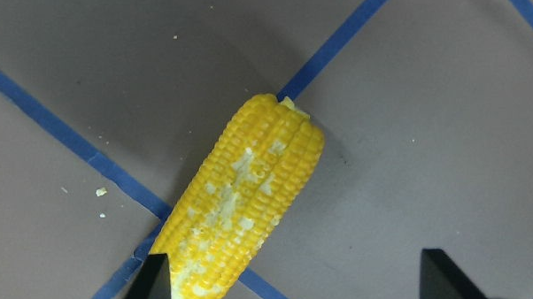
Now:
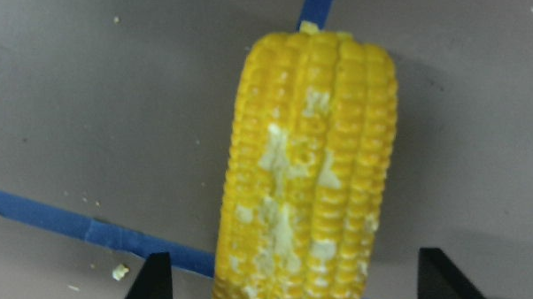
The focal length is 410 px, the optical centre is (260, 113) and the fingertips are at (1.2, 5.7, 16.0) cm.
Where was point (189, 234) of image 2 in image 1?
[157, 185]
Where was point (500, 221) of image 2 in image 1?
[345, 251]
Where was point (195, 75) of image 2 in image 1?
[207, 91]
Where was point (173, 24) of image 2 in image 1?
[208, 55]
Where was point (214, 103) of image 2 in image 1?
[211, 112]
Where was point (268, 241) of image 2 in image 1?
[218, 208]
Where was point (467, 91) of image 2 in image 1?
[358, 169]
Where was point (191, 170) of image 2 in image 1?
[177, 146]
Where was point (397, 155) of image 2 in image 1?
[305, 190]
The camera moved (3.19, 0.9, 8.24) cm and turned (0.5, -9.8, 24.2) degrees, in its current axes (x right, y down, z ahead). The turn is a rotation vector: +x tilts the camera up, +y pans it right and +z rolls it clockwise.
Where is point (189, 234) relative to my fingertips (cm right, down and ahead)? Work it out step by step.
Match in image 1: (157, 185)
Lens distortion: small
Corrected for the turn = (157, 185) rotated by (-0.5, 9.8, -24.2) degrees = (265, 208)
Shift in x = 265 − 189 = 76 px
Pixels from centre = 265 − 260 = 5 px
Depth = (focal length × move right − pixels from centre × move ahead) ÷ shift = (410 × 3.19 − 5 × 8.24) ÷ 76 = (1307.9 − 41.2) ÷ 76 = 1266.7 ÷ 76 = 16.7 cm
Right of the camera = (x − centre x) × depth ÷ focal length = (189 − 260) × 16.7 ÷ 410 = -2.9 cm
Down from the camera = (y − centre y) × depth ÷ focal length = (234 − 113) × 16.7 ÷ 410 = 4.9 cm
Offset = (right, down, depth) − fingertips = (-2.9, 4.9, 16.7) − (1.2, 5.7, 16.0) = (-4.1, -0.8, 0.7) cm
Between the fingers? maybe
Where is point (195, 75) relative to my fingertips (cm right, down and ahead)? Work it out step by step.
Match in image 1: (207, 91)
Lens distortion: small
Corrected for the turn = (207, 91) rotated by (-0.5, 9.8, -24.2) degrees = (272, 104)
Shift in x = 272 − 195 = 77 px
Pixels from centre = 272 − 260 = 12 px
Depth = (focal length × move right − pixels from centre × move ahead) ÷ shift = (410 × 3.19 − 12 × 8.24) ÷ 77 = (1307.9 − 98.88) ÷ 77 = 1209.02 ÷ 77 = 15.7 cm
Right of the camera = (x − centre x) × depth ÷ focal length = (195 − 260) × 15.7 ÷ 410 = -2.5 cm
Down from the camera = (y − centre y) × depth ÷ focal length = (75 − 113) × 15.7 ÷ 410 = -1.5 cm
Offset = (right, down, depth) − fingertips = (-2.5, -1.5, 15.7) − (1.2, 5.7, 16.0) = (-3.7, -7.2, -0.3) cm
Between the fingers? no
